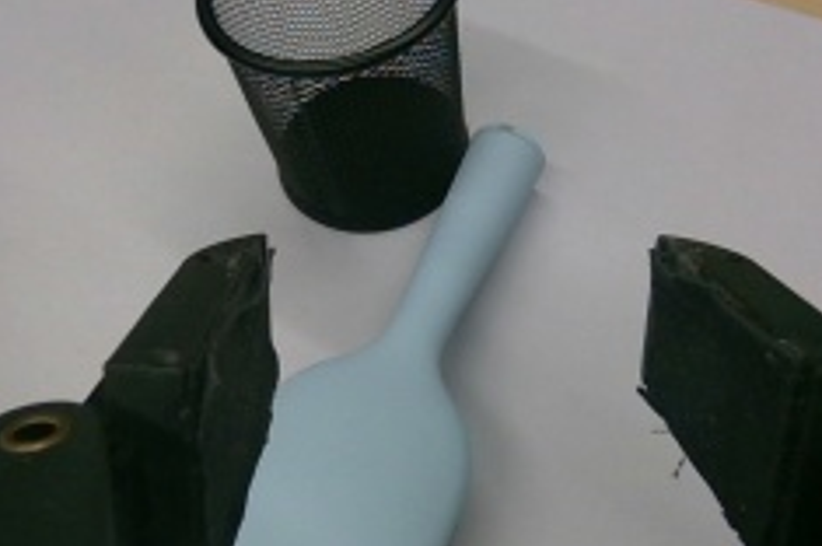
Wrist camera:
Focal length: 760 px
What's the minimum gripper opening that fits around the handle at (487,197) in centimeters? 2.4
